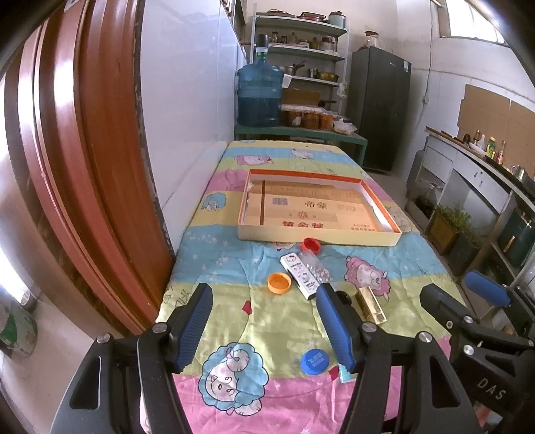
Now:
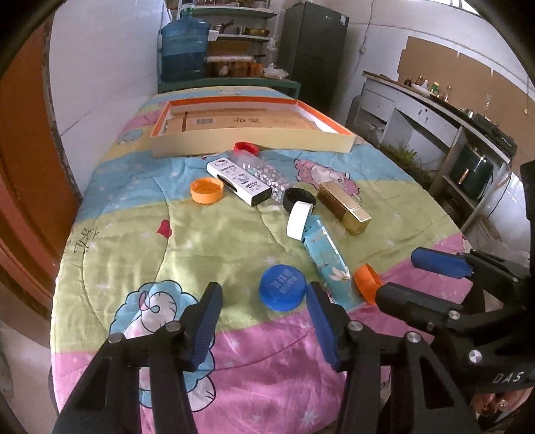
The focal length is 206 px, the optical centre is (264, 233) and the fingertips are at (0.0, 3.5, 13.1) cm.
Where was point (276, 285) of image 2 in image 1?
[311, 361]
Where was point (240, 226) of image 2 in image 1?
[297, 315]
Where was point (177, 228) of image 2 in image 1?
[255, 309]
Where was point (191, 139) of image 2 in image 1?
[269, 231]
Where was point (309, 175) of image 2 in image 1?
[355, 273]
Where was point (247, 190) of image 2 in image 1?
[307, 288]
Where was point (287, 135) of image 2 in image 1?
[344, 234]
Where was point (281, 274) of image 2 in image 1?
[315, 355]
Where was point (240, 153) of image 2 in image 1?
[306, 252]
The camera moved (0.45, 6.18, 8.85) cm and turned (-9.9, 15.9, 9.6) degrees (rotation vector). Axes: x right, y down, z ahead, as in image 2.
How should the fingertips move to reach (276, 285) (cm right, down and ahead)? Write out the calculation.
Match in image 1: (311, 361)
Lens distortion: too large to triangulate
Depth by eye ~ 11.9 cm
Right of the camera = (x - centre x) * depth / focal length = (276 - 264) * 11.9 / 206 = 0.7 cm
Down from the camera = (y - centre y) * depth / focal length = (285 - 233) * 11.9 / 206 = 3.0 cm
Offset = (right, down, depth) - fingertips = (0.7, 3.0, 11.9) - (0.0, 3.5, 13.1) = (0.7, -0.5, -1.2) cm
Between the fingers? yes
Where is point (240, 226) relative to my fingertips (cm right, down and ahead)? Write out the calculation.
Match in image 1: (297, 315)
Lens distortion: too large to triangulate
Depth by eye ~ 16.5 cm
Right of the camera = (x - centre x) * depth / focal length = (240 - 264) * 16.5 / 206 = -1.9 cm
Down from the camera = (y - centre y) * depth / focal length = (226 - 233) * 16.5 / 206 = -0.6 cm
Offset = (right, down, depth) - fingertips = (-1.9, -0.6, 16.5) - (0.0, 3.5, 13.1) = (-1.9, -4.1, 3.4) cm
Between the fingers? no
